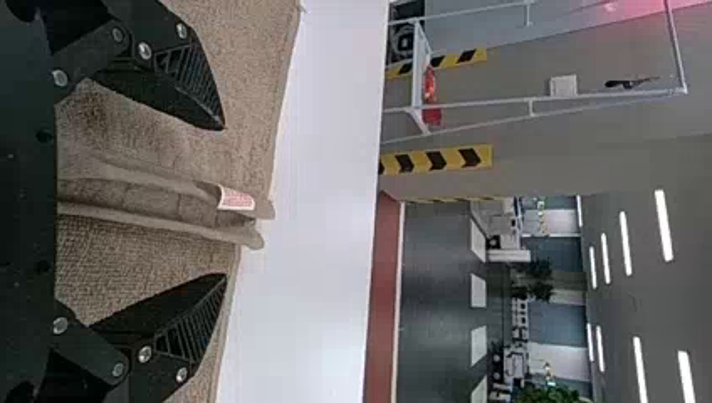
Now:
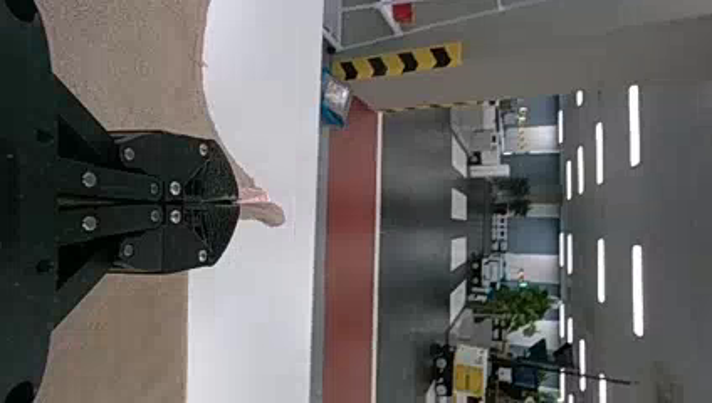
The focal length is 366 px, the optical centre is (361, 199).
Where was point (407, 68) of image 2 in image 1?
[434, 166]
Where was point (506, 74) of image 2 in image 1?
[536, 175]
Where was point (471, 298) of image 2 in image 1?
[492, 396]
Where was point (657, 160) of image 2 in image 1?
[691, 259]
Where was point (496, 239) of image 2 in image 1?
[516, 326]
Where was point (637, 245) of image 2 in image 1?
[682, 351]
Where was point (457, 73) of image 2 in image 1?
[486, 172]
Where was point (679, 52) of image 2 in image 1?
out of view
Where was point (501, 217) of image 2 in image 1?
[521, 302]
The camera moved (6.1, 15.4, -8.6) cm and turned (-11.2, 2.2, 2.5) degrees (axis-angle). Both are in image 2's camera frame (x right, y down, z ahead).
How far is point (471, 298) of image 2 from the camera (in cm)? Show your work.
In image 1: (492, 396)
Lens distortion: small
Without the rotation = (492, 396) rotated by (11.2, -2.2, -2.5) degrees = (473, 305)
Disparity in y = 305 - 298 = 7 px, too small to triangulate
Estimated depth: about 847.8 cm
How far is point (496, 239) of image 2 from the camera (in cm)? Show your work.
In image 1: (516, 326)
Lens distortion: small
Without the rotation = (516, 326) rotated by (11.2, -2.2, -2.5) degrees = (497, 243)
Disparity in y = 243 - 239 = 4 px, too small to triangulate
Estimated depth: about 1226.9 cm
